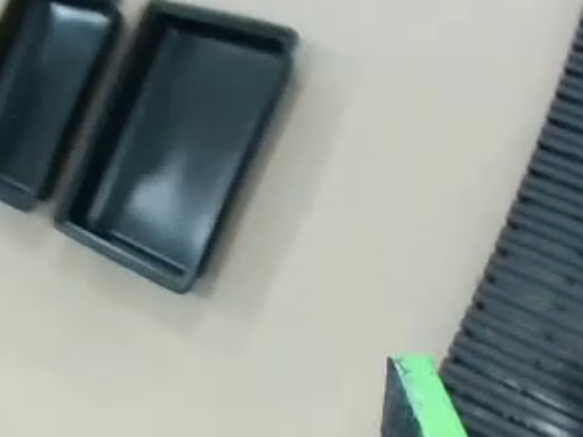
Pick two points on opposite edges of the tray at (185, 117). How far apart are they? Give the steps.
Actual span ≈ 18.7 cm
Edge pixels: (123, 262), (228, 17)
Apparent span = √((228 - 123)² + (262 - 17)²) = 267 px
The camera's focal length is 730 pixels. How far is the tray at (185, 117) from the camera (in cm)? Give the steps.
Depth = focal length · actual span / apparent span = 730 · 18.7 / 267 = 51.1 cm
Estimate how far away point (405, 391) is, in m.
0.12
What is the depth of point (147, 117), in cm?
54.6
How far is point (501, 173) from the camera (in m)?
0.41
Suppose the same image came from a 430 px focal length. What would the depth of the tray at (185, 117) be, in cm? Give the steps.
Depth = focal length · actual span / apparent span = 430 · 18.7 / 267 = 30.1 cm
